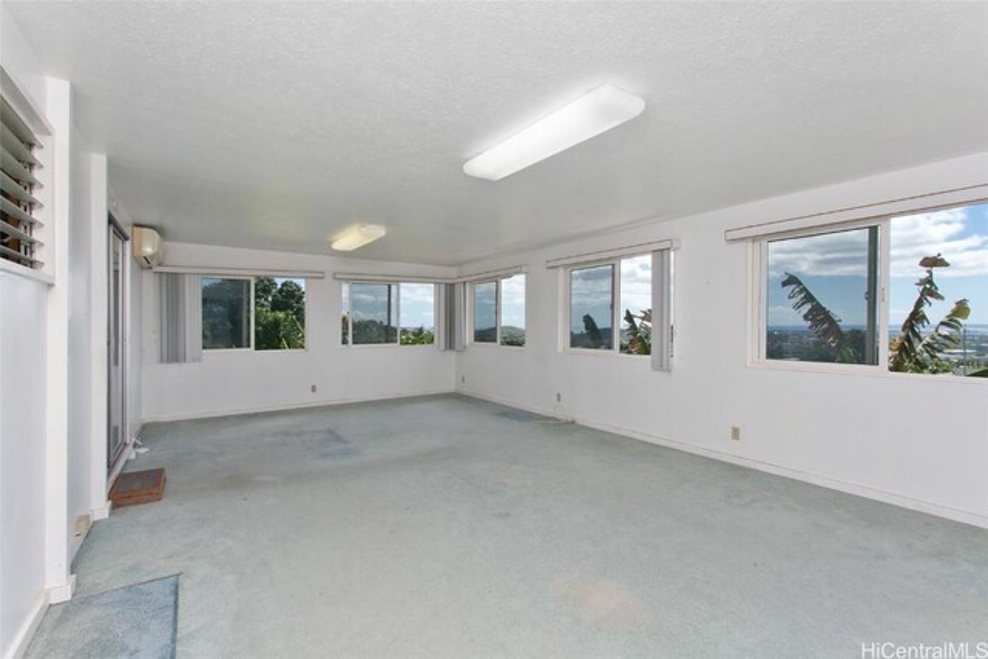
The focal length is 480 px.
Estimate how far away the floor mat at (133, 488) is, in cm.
310.4
